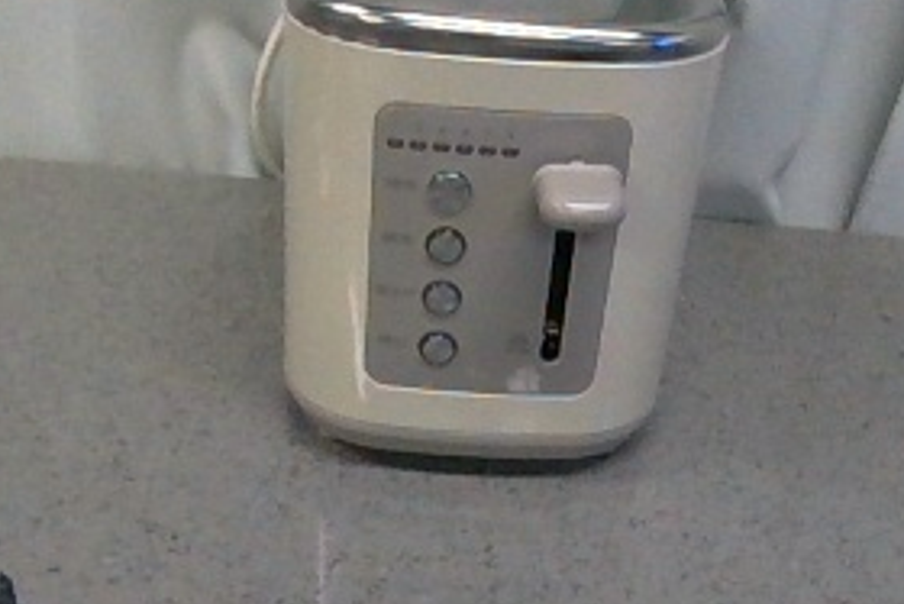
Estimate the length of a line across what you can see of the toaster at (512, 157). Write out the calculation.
True span ≈ 14.4 cm
Endpoints: (282, 141), (697, 171)
Apparent span = √((697 - 282)² + (171 - 141)²) = 416 px
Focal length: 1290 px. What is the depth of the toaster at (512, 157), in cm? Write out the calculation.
Distance = focal length · true span / apparent span = 1290 · 14.4 / 416 = 44.7 cm
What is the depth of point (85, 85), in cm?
70.2
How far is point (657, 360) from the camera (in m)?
0.497
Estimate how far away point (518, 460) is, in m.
0.522
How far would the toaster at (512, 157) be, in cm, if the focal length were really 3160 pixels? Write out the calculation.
Distance = focal length · true span / apparent span = 3160 · 14.4 / 416 = 109.4 cm
